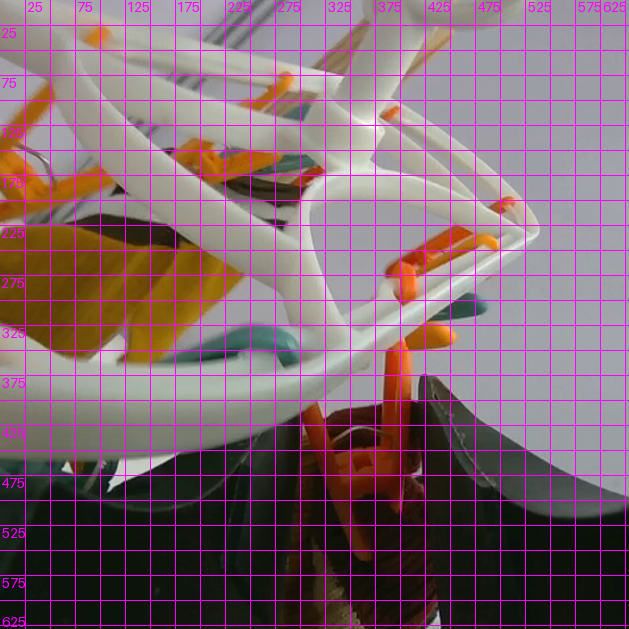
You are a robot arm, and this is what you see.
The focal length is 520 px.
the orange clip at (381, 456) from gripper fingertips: 23 mm
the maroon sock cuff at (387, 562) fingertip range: 46 mm
